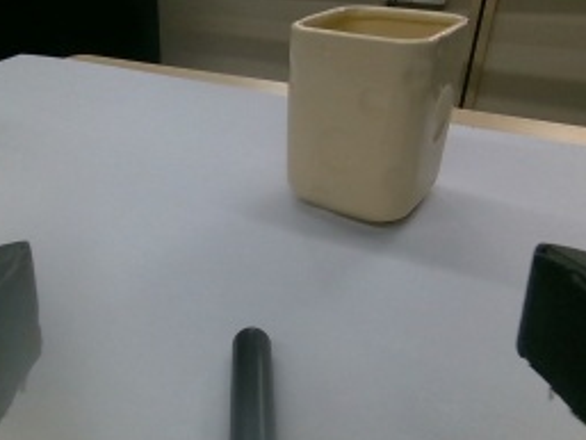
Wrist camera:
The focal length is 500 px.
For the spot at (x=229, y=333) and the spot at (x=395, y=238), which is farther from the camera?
The spot at (x=395, y=238)
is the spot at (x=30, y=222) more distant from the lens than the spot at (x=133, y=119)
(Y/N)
N
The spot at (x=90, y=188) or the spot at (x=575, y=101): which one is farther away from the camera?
The spot at (x=575, y=101)
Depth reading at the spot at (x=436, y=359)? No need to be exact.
Approximately 9 inches
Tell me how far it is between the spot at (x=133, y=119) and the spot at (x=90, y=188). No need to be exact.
Approximately 5 inches
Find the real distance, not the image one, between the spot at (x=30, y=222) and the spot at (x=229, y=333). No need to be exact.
Approximately 6 inches
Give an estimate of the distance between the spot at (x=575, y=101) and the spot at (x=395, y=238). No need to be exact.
Approximately 52 inches
